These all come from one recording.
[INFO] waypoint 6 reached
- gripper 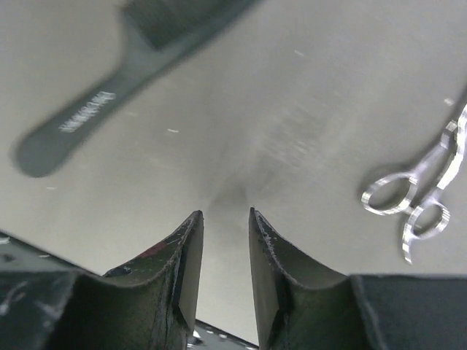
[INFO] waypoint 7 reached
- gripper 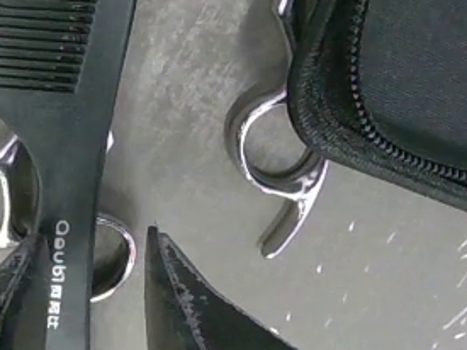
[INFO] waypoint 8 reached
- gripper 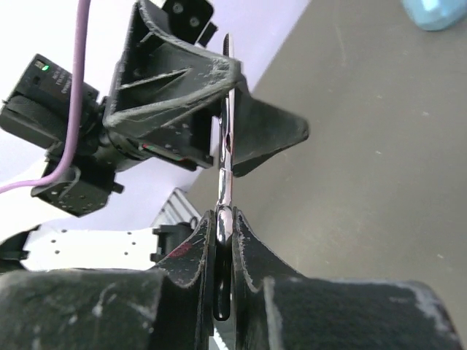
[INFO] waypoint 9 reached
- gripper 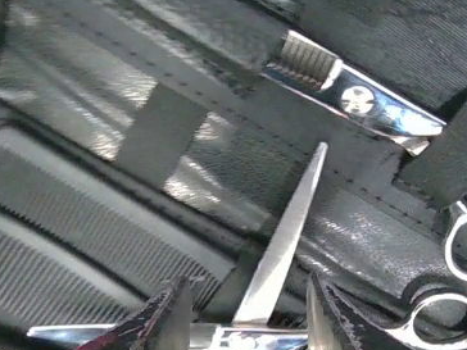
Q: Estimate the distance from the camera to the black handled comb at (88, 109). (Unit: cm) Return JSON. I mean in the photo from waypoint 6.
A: {"answer_cm": 14.0}
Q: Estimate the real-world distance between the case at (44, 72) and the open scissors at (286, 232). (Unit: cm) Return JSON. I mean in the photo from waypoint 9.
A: {"answer_cm": 8.7}
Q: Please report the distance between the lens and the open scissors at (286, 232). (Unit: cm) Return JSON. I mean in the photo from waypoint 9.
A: {"answer_cm": 15.7}
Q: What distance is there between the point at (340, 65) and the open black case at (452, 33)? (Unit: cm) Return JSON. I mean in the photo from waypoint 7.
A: {"answer_cm": 2.6}
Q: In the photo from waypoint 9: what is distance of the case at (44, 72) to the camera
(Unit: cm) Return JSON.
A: {"answer_cm": 15.4}
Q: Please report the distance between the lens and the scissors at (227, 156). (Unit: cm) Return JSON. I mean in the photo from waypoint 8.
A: {"answer_cm": 13.6}
